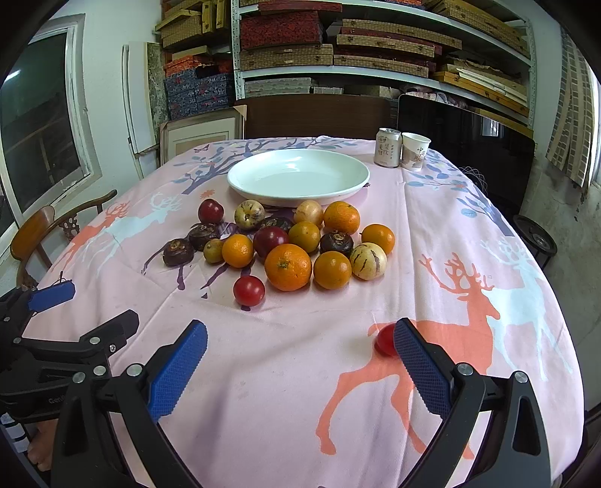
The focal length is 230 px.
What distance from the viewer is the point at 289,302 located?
22.0 cm

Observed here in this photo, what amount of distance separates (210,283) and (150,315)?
7.8 cm

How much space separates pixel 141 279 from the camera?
0.242 metres

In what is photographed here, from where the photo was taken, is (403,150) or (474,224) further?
(403,150)

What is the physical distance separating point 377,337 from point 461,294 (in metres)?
0.122

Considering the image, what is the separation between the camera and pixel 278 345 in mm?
183

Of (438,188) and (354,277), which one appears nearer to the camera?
(354,277)

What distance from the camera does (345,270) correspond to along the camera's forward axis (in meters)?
0.216

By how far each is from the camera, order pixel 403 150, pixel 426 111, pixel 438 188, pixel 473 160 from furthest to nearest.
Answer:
1. pixel 473 160
2. pixel 426 111
3. pixel 403 150
4. pixel 438 188

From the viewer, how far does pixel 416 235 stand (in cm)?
29.2

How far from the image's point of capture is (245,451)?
0.113 m

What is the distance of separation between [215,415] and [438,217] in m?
0.380

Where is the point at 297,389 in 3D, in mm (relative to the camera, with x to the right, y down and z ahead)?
(-3, 98, 152)

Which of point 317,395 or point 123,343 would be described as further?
point 317,395

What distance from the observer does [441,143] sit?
966 mm

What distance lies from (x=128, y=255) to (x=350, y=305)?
1.023ft

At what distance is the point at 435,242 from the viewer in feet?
0.908

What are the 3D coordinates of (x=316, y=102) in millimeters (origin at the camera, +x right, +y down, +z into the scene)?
(79, -847, 1069)

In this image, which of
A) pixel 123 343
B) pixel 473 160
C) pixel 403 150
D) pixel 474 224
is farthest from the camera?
pixel 473 160

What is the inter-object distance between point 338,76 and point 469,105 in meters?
0.849

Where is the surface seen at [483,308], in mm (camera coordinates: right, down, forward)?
(200, 58, 193)

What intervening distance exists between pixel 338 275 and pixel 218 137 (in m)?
1.350

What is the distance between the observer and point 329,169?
45.8 cm
